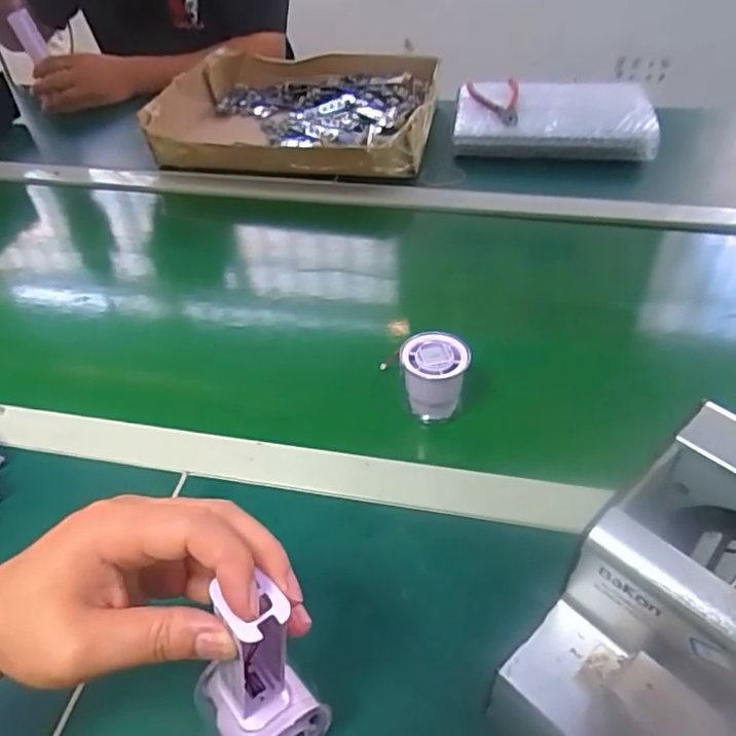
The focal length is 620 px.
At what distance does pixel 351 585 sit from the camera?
1.425 ft

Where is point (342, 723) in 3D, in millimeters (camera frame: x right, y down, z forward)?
(-15, 215, 374)

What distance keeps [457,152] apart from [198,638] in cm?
75.8

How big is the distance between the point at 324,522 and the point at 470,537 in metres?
0.110

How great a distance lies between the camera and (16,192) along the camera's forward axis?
3.228 ft

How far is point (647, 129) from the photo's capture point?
83.0cm

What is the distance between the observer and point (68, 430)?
54.5 cm

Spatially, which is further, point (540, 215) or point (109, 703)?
point (540, 215)

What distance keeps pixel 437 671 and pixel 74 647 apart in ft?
0.730

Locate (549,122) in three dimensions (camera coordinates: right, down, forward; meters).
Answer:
(0.248, -0.335, 0.846)

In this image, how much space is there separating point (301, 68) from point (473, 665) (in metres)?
0.954

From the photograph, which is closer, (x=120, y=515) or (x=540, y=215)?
(x=120, y=515)

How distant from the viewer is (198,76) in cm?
101.8

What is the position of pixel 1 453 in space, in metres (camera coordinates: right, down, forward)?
(-0.311, 0.073, 0.526)

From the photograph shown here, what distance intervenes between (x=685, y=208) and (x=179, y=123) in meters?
0.728

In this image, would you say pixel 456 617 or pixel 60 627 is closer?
pixel 60 627

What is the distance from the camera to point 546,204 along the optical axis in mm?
790

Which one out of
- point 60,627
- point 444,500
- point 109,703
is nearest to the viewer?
point 60,627

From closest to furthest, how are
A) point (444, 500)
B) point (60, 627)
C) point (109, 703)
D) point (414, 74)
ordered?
point (60, 627) → point (109, 703) → point (444, 500) → point (414, 74)

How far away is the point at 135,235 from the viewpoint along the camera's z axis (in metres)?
1.692

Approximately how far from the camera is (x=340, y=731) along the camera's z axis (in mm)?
372

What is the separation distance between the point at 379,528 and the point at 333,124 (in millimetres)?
660

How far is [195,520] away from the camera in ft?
0.891
